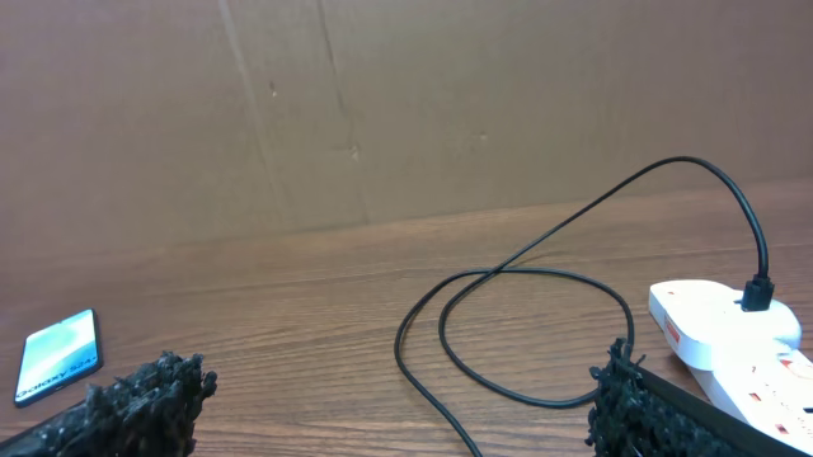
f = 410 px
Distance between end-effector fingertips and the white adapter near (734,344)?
27.2 centimetres

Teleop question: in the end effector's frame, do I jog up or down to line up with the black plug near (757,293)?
down

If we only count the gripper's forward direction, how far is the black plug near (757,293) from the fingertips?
15.1 centimetres

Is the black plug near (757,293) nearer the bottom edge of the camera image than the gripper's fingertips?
no

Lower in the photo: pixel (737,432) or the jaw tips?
pixel (737,432)

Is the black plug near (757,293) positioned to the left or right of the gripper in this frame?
right

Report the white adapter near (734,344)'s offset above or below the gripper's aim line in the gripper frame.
down 10.5 centimetres

